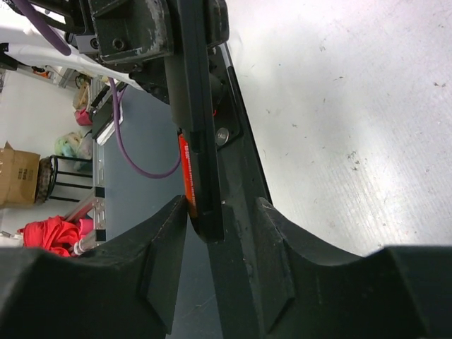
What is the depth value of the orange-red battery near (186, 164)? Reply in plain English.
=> The camera is 0.125 m from the orange-red battery near (186, 164).
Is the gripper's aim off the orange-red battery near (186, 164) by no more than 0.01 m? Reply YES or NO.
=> NO
